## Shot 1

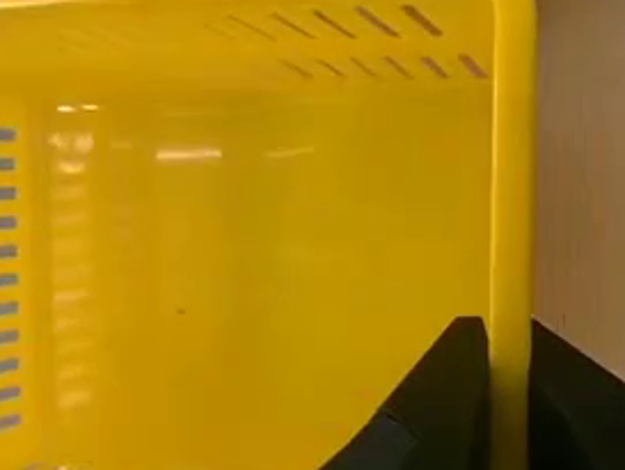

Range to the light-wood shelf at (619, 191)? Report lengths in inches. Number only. 6.6
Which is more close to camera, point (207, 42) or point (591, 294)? point (207, 42)
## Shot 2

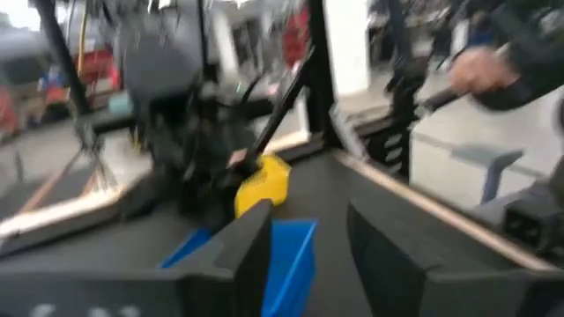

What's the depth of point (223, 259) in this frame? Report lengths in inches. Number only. 2.4
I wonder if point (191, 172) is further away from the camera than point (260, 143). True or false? false
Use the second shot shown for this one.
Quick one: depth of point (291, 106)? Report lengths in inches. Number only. 23.3
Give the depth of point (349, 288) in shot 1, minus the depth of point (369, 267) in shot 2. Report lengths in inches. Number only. 3.5
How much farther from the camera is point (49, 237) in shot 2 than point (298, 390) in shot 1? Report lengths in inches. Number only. 13.9
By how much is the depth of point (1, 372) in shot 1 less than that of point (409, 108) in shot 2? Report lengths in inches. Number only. 19.3
